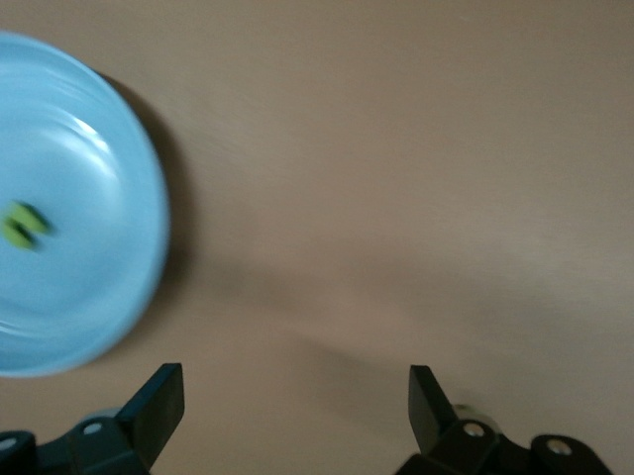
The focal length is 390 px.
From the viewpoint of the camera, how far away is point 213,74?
0.232m

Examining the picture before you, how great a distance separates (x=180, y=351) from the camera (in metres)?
0.250

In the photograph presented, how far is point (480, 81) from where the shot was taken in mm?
225

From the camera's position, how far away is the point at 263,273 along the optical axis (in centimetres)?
24.2

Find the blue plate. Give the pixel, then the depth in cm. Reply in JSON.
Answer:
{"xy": [88, 229], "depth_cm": 23.8}

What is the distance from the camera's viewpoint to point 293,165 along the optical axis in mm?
235

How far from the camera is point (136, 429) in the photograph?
114 millimetres

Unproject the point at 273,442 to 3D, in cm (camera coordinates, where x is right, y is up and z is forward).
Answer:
(-3.1, -13.4, 25.4)

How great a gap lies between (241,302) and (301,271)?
0.143 feet

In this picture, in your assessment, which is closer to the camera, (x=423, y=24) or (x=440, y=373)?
(x=423, y=24)

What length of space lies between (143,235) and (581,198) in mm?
265

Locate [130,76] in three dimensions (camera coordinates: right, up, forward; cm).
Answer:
(-11.7, 10.1, 23.4)

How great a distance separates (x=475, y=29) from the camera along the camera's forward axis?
22.3 centimetres

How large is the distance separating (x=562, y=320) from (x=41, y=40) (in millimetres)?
366

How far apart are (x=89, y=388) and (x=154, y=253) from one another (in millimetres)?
113

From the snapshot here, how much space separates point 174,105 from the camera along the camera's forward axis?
0.768 ft

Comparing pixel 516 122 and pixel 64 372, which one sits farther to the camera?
pixel 64 372

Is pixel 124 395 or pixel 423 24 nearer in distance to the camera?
pixel 423 24
